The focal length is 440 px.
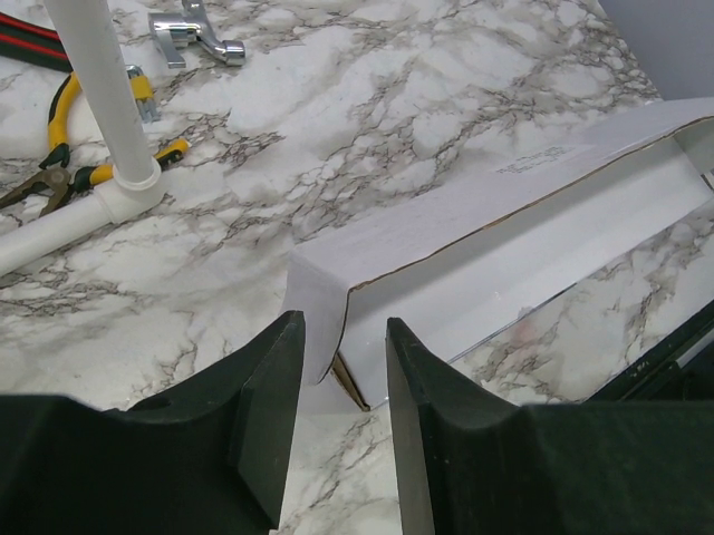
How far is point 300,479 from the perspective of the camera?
0.350m

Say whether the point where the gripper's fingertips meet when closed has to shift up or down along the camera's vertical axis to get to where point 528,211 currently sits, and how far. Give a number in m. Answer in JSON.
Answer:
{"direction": "up", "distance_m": 0.051}

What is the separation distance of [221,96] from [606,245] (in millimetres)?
365

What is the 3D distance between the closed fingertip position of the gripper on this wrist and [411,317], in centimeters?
4.8

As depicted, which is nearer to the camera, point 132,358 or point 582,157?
point 582,157

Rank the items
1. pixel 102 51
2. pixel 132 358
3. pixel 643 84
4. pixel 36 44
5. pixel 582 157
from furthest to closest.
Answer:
pixel 643 84
pixel 36 44
pixel 132 358
pixel 582 157
pixel 102 51

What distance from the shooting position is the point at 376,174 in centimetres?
45.1

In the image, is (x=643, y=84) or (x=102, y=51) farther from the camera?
(x=643, y=84)

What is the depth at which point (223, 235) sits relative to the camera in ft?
1.271

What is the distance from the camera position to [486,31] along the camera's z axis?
1.838 ft

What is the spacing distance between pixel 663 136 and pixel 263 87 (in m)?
0.352

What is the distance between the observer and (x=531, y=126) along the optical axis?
1.756 ft

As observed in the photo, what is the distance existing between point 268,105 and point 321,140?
64 mm

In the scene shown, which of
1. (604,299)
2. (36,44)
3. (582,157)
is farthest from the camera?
(604,299)

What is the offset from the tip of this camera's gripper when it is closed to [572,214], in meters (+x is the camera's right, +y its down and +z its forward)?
(0.122, -0.050, 0.086)

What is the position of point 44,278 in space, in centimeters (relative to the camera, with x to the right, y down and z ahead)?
(-24.6, 0.4, 33.7)

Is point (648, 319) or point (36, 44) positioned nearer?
point (36, 44)

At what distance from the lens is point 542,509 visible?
0.096 feet

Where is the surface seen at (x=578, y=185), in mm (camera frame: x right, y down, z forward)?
(122, -49, 241)

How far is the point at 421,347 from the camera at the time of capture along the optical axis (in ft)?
0.360

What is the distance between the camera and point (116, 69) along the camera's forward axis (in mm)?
230

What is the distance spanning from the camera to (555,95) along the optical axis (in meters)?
0.563

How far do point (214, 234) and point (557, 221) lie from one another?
280 mm

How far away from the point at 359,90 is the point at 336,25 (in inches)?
3.48

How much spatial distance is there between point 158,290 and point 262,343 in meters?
0.285

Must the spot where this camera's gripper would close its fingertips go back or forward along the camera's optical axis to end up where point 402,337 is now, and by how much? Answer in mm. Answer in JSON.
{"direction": "back", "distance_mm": 31}

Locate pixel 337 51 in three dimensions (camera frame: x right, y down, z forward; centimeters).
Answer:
(-2.5, -24.5, 48.1)
